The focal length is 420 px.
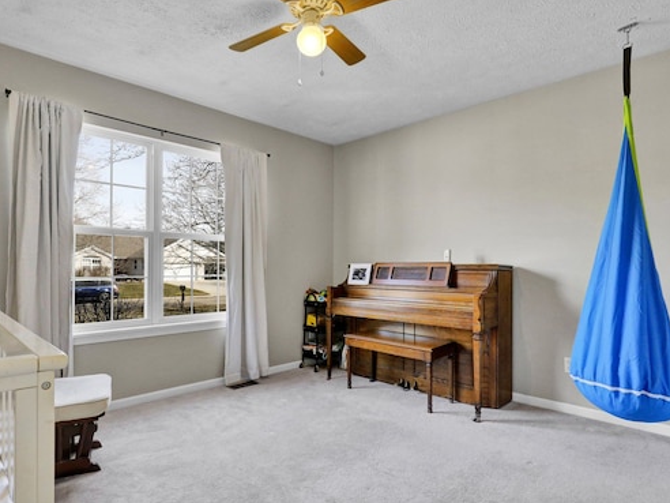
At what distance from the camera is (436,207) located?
4.11 meters

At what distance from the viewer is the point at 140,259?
3484mm

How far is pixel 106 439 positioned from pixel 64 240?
4.55 feet

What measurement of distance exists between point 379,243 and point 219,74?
2307 millimetres

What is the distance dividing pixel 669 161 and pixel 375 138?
8.56 feet

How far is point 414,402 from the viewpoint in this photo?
343cm

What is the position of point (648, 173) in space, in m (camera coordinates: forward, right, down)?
(2.97, 2.16, -0.53)

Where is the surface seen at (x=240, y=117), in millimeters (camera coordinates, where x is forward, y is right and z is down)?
(4139, -931, -1305)

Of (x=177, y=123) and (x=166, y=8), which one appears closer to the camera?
(x=166, y=8)

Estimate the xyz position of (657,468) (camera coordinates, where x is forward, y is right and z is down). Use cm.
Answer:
(234, 178, 120)

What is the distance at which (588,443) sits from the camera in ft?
8.71

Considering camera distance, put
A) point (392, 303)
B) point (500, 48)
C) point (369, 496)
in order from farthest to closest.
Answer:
point (392, 303) → point (500, 48) → point (369, 496)

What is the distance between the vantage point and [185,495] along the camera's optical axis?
200cm

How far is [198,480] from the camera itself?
84.3 inches

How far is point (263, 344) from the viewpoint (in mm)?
4111

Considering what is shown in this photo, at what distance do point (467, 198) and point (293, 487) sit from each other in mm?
2846

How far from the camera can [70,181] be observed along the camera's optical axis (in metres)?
2.97

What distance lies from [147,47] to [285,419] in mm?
2737

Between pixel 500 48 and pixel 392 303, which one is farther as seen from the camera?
pixel 392 303

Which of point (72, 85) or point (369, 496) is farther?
point (72, 85)

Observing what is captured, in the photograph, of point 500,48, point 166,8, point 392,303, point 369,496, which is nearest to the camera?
point 369,496

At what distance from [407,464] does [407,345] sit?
1.07 metres

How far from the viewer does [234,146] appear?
399 cm
